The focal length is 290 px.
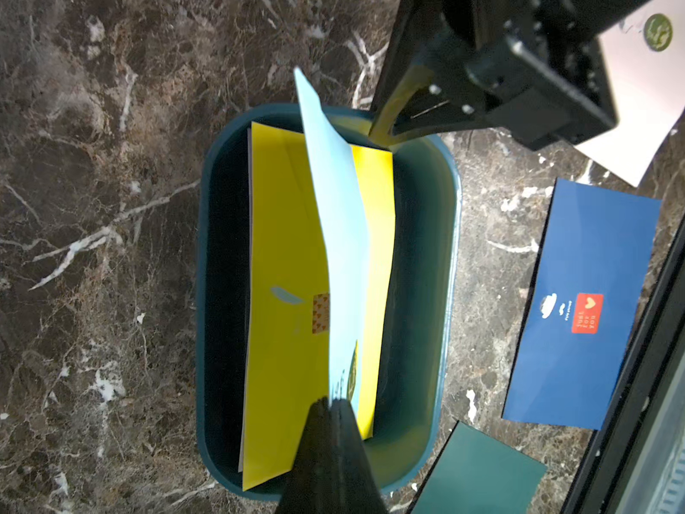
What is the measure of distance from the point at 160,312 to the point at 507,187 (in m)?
0.32

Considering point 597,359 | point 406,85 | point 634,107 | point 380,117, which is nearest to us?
point 406,85

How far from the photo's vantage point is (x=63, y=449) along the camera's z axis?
0.23 m

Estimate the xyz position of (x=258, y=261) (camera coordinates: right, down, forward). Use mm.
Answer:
(-51, 2, 172)

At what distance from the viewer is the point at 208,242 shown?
171mm

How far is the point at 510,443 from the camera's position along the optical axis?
303 millimetres

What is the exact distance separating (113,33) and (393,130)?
0.22 m

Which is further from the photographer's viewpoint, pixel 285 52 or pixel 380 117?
pixel 285 52

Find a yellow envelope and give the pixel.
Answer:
[285,222]

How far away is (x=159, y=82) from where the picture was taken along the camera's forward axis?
21.0 centimetres

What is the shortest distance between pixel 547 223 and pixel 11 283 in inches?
18.05

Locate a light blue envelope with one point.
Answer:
[338,222]

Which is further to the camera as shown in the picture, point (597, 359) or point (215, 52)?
point (597, 359)

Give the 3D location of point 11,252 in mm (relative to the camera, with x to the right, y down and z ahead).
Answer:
(-260, -3, 209)

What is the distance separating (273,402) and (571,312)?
28.6 centimetres

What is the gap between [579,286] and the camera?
28.9 cm

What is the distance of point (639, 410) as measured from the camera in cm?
32.2

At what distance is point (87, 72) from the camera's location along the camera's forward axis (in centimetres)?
20.1

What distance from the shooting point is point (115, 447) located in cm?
24.2
